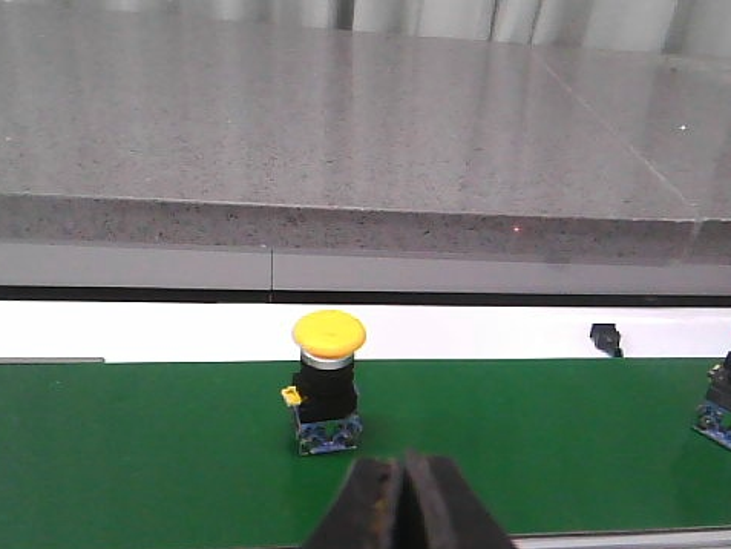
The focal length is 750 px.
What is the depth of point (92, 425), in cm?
41.5
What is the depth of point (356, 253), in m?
0.64
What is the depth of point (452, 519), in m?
0.10
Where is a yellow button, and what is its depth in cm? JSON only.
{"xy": [330, 333], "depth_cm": 38.8}
